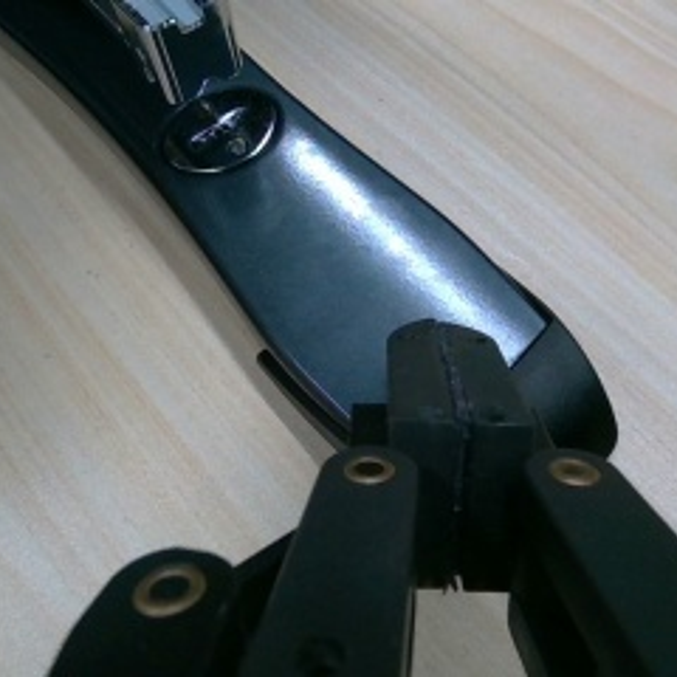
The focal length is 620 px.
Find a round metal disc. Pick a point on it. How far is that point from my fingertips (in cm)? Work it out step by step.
Where the fingertips would meet: at (431, 373), depth ≈ 11.2 cm
Round metal disc: at (221, 131), depth ≈ 13.8 cm
Ahead = object depth - fingertip depth = 13.8 - 11.2 = 2.6 cm
Right of the fingertips ≈ -4.5 cm
Down from the fingertips ≈ -5.3 cm
Total distance = √(ahead² + right² + down²) = √(2.6² + (-4.5)² + (-5.3)²) = 7.4 cm
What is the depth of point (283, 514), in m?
0.120
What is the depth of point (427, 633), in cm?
11.2
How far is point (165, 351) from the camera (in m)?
0.134
